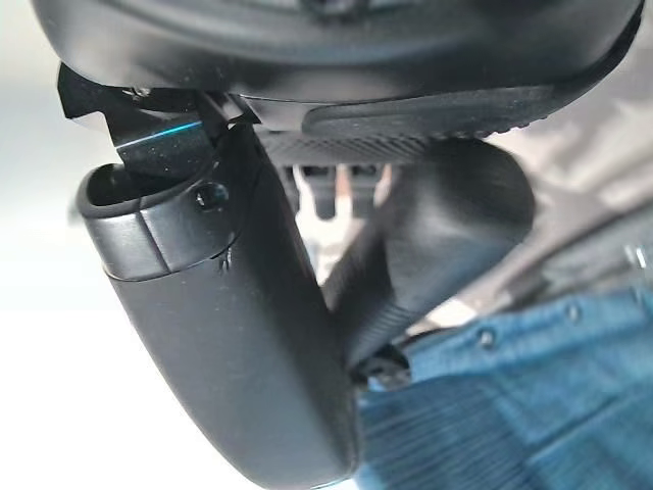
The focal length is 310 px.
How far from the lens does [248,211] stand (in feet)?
0.197

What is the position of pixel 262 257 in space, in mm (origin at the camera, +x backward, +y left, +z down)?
(-63, 13, 1)

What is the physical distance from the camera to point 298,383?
76 millimetres

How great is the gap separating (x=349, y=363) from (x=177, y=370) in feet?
0.165

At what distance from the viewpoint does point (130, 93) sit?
5.2 centimetres

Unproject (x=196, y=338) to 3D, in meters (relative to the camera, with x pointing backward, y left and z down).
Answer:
(-0.065, 0.027, 0.018)

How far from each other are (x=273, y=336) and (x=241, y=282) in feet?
0.051

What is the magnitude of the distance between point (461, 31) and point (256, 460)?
0.105m

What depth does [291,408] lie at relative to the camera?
7.8 cm

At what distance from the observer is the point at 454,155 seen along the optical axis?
60 mm

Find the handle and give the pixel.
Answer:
(440,234)

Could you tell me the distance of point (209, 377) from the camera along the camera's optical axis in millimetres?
70

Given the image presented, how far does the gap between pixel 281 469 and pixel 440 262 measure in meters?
0.075

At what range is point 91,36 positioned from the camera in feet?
0.138

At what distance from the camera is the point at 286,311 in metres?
0.069

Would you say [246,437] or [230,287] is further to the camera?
[246,437]

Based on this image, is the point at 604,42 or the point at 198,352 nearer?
the point at 604,42
